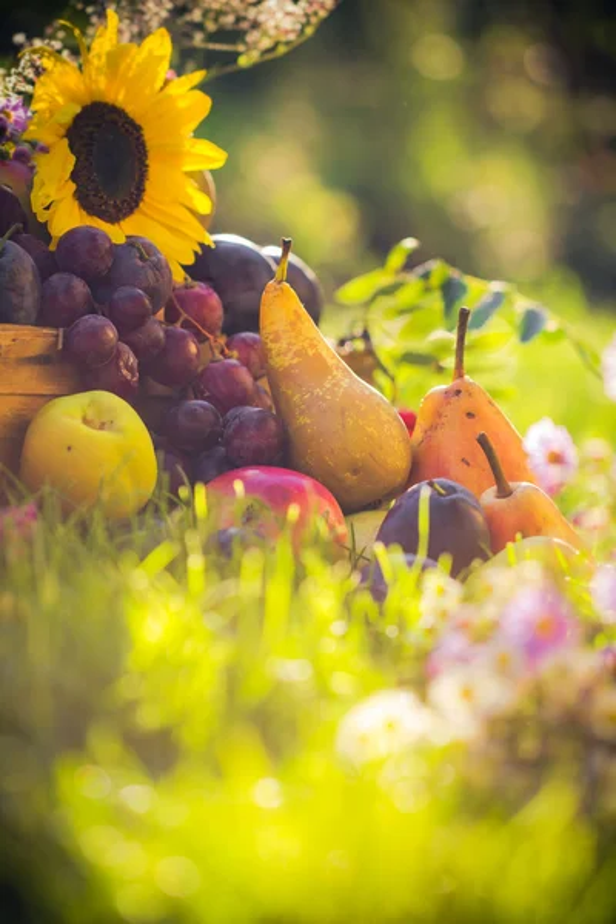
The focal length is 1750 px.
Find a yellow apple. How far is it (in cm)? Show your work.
Location: (91, 453)
Endpoints: (31, 424), (154, 484)
Size in the image = sqrt((154 - 31)^2 + (484 - 424)^2) = 137 px
Physical size ≈ 6.3 cm
Depth = focal length * physical size / size in the image = 1750 * 6.3 / 137 = 80.5 cm
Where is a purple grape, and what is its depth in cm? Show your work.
Location: (254, 438)
Endpoints: (225, 447), (284, 431)
Size in the image = sqrt((284 - 225)^2 + (447 - 431)^2) = 61 px
Physical size ≈ 3.0 cm
Depth = focal length * physical size / size in the image = 1750 * 3.0 / 61 = 86.1 cm
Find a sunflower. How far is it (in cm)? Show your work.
Location: (122, 145)
Endpoints: (76, 31), (177, 277)
Size in the image = sqrt((177 - 76)^2 + (277 - 31)^2) = 266 px
Physical size ≈ 13.7 cm
Depth = focal length * physical size / size in the image = 1750 * 13.7 / 266 = 90.1 cm
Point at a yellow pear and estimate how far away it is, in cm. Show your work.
Location: (328, 407)
Endpoints: (267, 287), (381, 499)
Size in the image = sqrt((381 - 267)^2 + (499 - 287)^2) = 241 px
Physical size ≈ 12.2 cm
Depth = focal length * physical size / size in the image = 1750 * 12.2 / 241 = 88.6 cm
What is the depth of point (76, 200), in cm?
88.9
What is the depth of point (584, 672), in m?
0.582
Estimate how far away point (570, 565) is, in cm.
76.6
